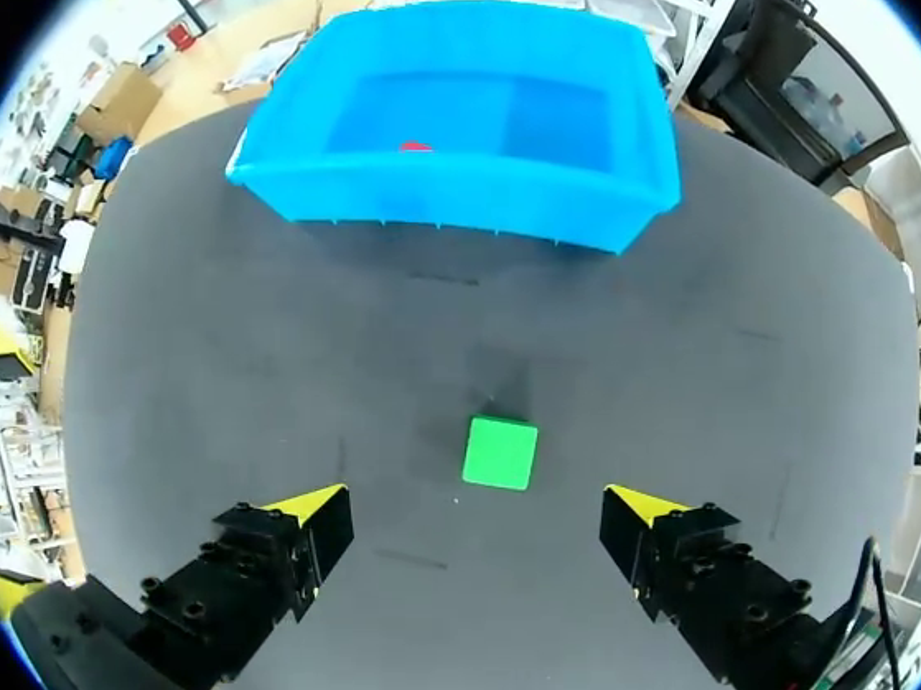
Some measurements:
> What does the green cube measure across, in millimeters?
I'd say 30 mm.
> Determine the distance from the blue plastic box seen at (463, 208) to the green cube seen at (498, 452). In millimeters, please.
~120 mm
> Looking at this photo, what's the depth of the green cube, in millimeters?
150 mm.
